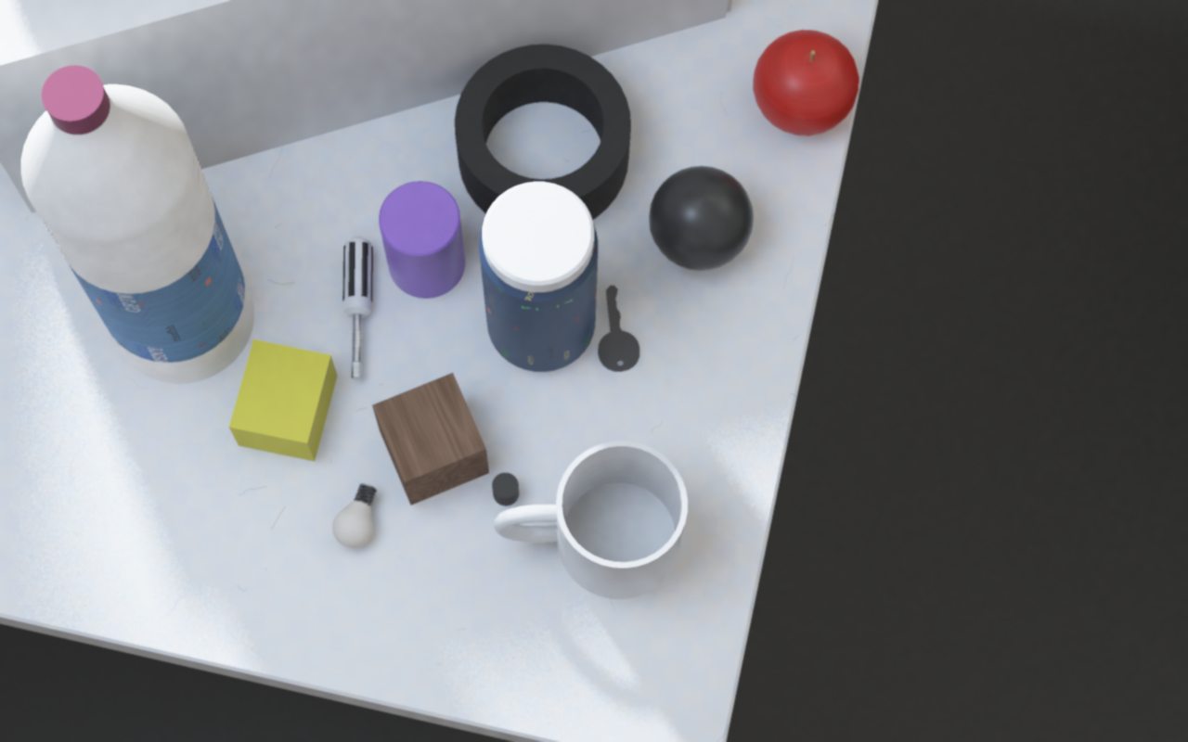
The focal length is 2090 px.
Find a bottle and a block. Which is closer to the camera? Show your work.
Bottle: pixel (137, 225), depth ≈ 107.0 cm
Block: pixel (283, 400), depth ≈ 124.7 cm
Compare the depths: 107.0 < 124.7
Closer to the camera: bottle
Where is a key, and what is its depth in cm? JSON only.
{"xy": [617, 339], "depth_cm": 130.0}
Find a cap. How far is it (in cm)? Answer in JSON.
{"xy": [505, 489], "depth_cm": 125.2}
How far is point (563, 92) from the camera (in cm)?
133.7
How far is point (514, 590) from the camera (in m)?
1.251
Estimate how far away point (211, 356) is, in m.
1.264
